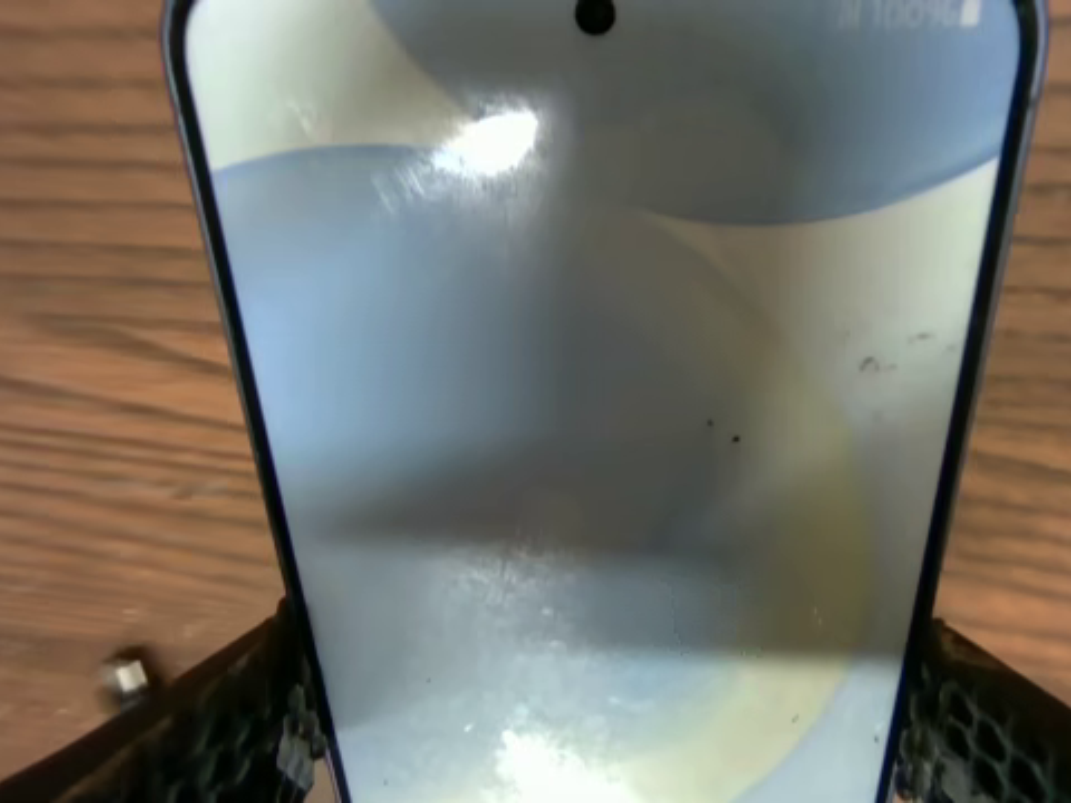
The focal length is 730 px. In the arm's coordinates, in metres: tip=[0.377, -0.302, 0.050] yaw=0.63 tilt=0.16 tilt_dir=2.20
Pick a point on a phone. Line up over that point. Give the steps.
Phone: pixel (608, 226)
Going straight down, the gripper lands at: (614, 659)
Offset right in the picture ≈ -0.001 m
Offset up in the picture ≈ 0.055 m
Picture right, in the arm's axes = (cos(yaw), sin(yaw)) = (cos(0.63), sin(0.63)) = (0.808, 0.589)
Picture up, in the arm's axes = (-sin(yaw), cos(yaw)) = (-0.589, 0.808)
Move = offset right × picture right + offset up × picture up = -0.001 × (0.808, 0.589) + 0.055 × (-0.589, 0.808) = (-0.033, 0.044) m
Goal = tip + move = (0.377, -0.302) + (-0.033, 0.044) = (0.344, -0.258) m
Distance to move = √((-0.033)² + 0.044²) = 0.055 m
Lined up before the move (within 0.02 m)? 0.055 ≥ 0.02, so no
